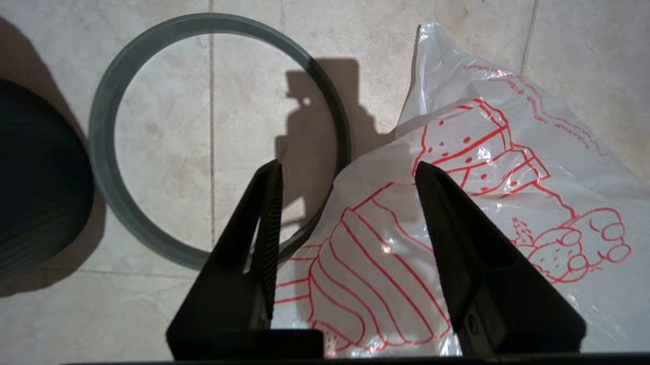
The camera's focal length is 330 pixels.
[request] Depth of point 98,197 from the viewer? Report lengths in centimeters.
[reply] 35.1 cm
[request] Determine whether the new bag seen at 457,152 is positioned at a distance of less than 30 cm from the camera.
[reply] yes
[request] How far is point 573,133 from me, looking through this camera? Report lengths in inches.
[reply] 9.5 in
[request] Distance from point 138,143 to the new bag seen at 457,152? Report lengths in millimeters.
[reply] 303 mm
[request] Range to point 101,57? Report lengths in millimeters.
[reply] 309 mm
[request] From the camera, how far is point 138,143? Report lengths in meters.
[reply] 0.333 m
